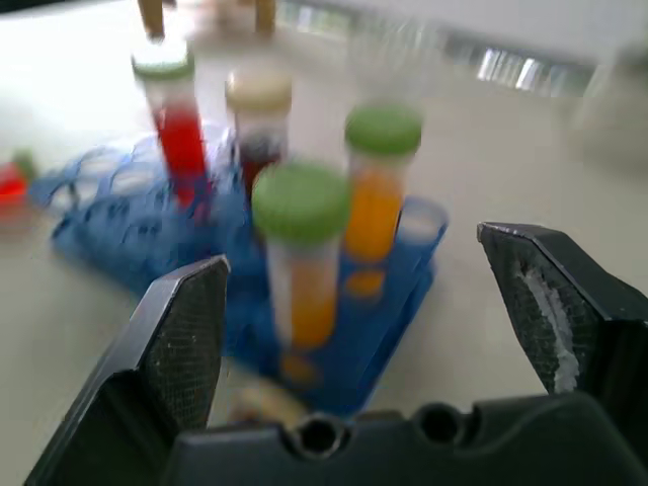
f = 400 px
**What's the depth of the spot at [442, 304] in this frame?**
Roughly 0.219 m.

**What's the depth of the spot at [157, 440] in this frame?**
Roughly 0.065 m.

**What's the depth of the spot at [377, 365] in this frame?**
Roughly 0.189 m.

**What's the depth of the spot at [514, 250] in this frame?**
Roughly 0.085 m.

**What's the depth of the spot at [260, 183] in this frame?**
Roughly 0.134 m.

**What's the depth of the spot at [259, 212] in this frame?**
Roughly 0.129 m.

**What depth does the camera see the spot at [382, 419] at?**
Roughly 0.052 m.

